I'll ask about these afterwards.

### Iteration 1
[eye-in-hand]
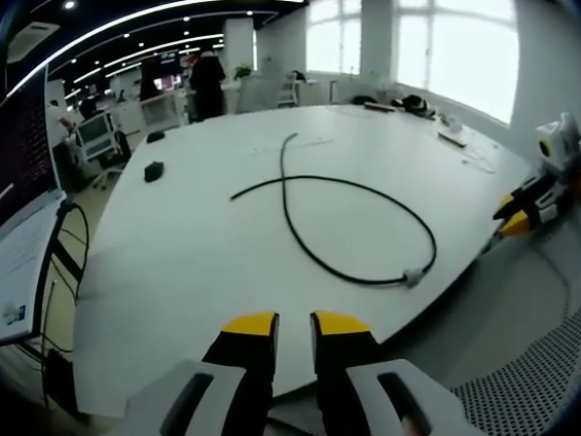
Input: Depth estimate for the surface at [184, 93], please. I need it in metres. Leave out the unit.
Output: 2.31
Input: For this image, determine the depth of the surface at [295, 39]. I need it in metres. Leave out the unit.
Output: 3.37

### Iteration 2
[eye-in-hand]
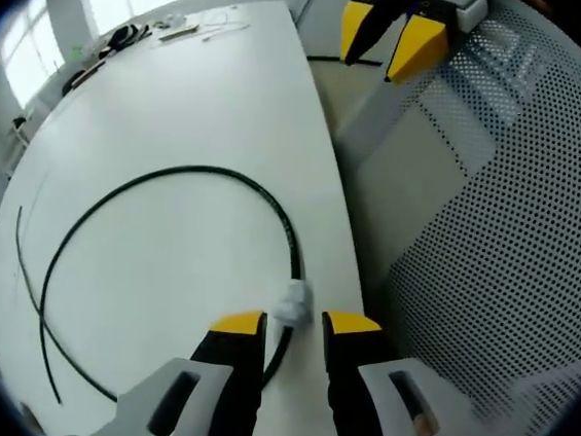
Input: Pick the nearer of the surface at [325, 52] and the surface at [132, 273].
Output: surface at [132, 273]

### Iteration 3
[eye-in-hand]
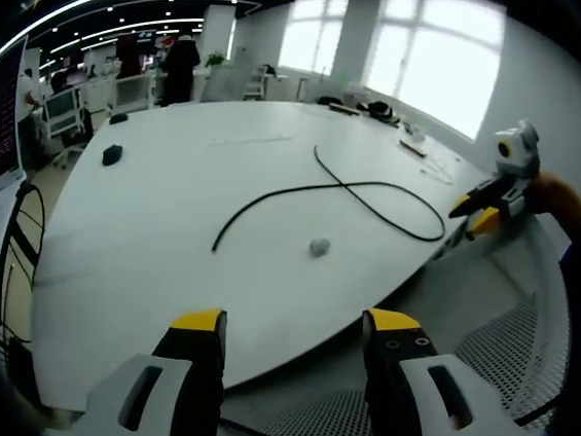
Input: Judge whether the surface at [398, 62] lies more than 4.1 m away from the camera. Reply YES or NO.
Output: NO
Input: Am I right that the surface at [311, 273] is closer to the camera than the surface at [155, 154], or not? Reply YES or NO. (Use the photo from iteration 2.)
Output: YES
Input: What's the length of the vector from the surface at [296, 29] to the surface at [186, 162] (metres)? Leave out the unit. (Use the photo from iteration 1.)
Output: 4.53
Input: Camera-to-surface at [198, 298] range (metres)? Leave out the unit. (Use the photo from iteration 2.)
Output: 0.14
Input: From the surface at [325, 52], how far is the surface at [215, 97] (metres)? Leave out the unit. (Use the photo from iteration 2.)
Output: 2.06
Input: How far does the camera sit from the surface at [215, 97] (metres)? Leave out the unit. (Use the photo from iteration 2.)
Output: 0.26
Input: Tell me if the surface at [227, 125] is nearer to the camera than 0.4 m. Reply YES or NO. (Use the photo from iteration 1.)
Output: NO
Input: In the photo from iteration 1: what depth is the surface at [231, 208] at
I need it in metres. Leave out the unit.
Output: 0.41
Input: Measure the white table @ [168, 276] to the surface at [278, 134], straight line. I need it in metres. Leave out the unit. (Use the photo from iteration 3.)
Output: 0.61
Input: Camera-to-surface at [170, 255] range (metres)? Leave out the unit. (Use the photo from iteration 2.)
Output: 0.16
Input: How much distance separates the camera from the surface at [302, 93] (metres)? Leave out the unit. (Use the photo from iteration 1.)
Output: 2.91
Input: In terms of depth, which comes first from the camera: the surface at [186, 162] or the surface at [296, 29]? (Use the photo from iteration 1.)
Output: surface at [186, 162]
